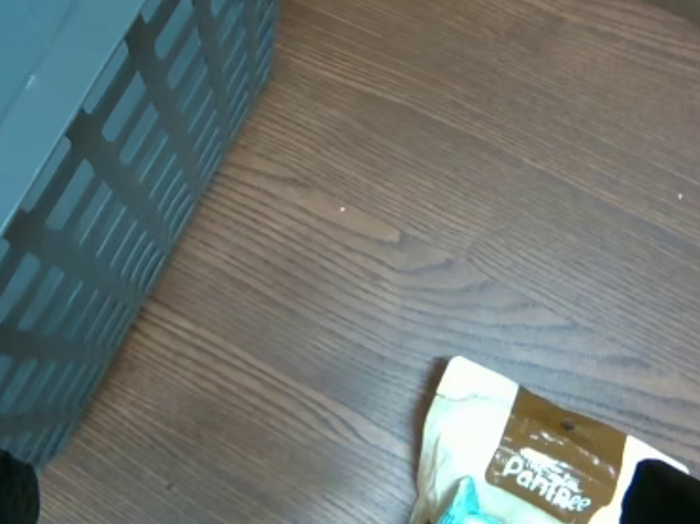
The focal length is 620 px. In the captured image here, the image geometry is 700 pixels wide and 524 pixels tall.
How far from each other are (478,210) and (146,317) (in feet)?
0.783

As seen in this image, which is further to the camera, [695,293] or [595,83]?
[595,83]

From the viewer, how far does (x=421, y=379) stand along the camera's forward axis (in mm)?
405

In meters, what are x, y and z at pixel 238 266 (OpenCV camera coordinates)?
(-0.076, 0.003, 0.414)

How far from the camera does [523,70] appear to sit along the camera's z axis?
0.459 meters

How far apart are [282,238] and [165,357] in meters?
0.111

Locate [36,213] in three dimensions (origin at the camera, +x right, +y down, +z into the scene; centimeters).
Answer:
(-9.6, -1.5, 18.3)

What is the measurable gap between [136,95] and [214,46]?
65mm

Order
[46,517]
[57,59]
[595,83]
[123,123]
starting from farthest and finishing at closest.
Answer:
[595,83] → [46,517] → [123,123] → [57,59]

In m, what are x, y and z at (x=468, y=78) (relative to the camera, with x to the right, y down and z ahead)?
(0.086, -0.135, 0.455)

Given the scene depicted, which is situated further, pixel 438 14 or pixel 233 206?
pixel 438 14

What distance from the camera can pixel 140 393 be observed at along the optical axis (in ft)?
1.288

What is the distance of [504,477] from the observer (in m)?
0.354

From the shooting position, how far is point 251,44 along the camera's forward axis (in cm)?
32.2

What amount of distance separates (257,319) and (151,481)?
0.402 feet

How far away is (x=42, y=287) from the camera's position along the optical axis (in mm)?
213

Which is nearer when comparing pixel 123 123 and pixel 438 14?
pixel 123 123

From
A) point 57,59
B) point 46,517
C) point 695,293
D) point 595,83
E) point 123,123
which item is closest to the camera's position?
point 57,59

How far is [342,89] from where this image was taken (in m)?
0.448

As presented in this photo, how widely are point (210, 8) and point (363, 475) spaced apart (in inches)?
11.31

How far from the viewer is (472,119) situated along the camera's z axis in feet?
1.470

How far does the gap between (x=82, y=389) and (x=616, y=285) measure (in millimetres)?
347

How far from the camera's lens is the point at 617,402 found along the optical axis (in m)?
0.409
